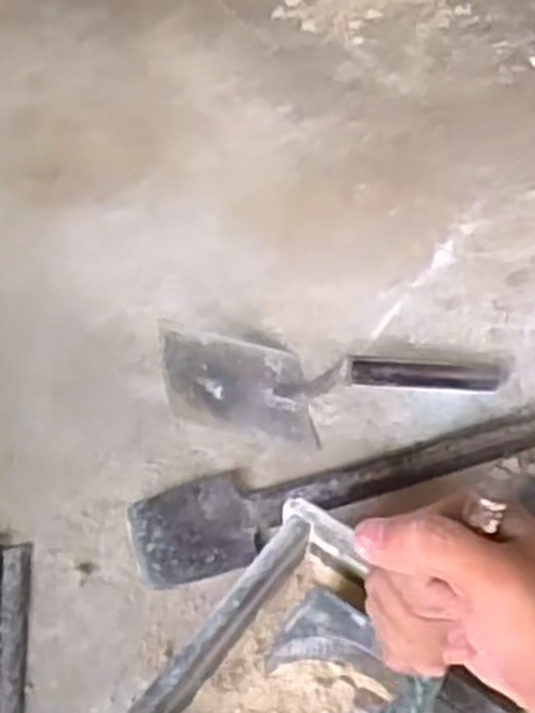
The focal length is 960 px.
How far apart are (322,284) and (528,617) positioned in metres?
0.584

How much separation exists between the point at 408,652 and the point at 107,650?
0.381 meters

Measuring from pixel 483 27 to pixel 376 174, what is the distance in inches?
12.01

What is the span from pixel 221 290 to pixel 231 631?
0.403 m

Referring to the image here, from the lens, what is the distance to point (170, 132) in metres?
1.020

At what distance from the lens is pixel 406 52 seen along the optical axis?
1129mm

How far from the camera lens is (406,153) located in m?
1.012

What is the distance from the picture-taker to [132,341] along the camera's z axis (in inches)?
33.96

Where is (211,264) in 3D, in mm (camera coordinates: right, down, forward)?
(-52, -83, 917)

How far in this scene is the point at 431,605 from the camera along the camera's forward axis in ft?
1.155

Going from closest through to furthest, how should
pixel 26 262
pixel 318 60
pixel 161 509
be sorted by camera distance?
pixel 161 509, pixel 26 262, pixel 318 60

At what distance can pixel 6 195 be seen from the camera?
0.987m

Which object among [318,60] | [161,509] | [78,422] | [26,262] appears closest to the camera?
[161,509]

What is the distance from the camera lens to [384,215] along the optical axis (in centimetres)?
93.9

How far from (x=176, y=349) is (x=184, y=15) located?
536 mm

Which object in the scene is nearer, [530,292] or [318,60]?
[530,292]

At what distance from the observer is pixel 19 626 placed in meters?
0.705

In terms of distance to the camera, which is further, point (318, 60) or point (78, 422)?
point (318, 60)

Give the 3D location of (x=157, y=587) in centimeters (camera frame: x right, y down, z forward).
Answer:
(-8.3, 17.6, 71.5)

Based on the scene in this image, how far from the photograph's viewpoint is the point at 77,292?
903mm

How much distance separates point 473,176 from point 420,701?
0.673m

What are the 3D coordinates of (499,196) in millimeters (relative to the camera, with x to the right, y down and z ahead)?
(229, -155, 974)
